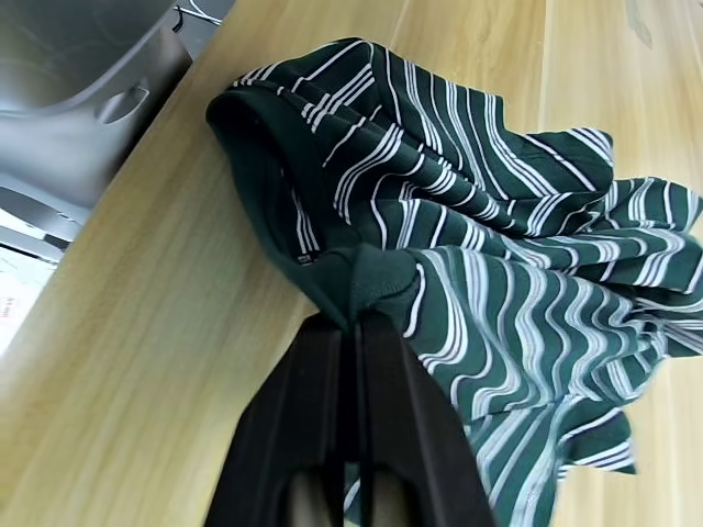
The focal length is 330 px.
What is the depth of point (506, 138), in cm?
22.0
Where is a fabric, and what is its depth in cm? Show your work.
Position in the image: (538, 279)
Endpoints: (328, 45), (632, 399)
Apparent size = sqrt((632 - 328)^2 + (399 - 45)^2) = 467 px
Actual size: about 25.9 cm
Depth = focal length * actual size / apparent size = 330 * 25.9 / 467 = 18.3 cm
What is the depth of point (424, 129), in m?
0.193
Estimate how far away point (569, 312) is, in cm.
18.1
